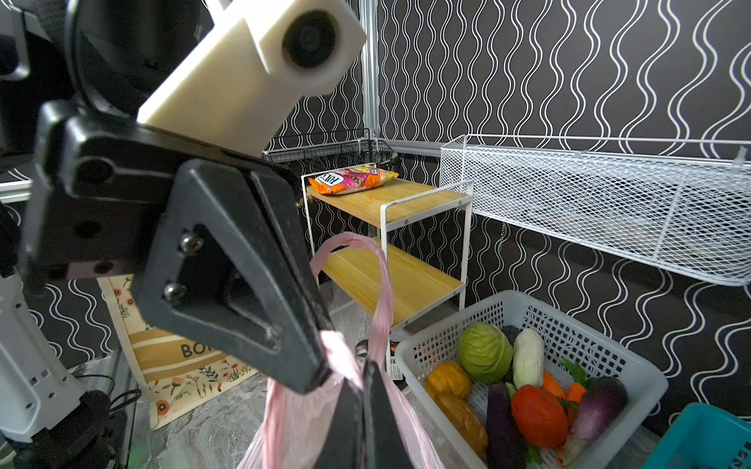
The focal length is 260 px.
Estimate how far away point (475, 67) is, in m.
0.572
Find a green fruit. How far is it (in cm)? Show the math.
Location: (486, 350)
Edges: (465, 370), (504, 335)
Size in the image = sqrt((504 - 465)**2 + (370 - 335)**2) = 52 px
Real size ~ 9.3 cm
Depth = focal length * real size / size in the image = 260 * 9.3 / 52 = 46.5 cm
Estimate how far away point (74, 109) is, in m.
0.081
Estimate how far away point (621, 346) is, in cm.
44.5
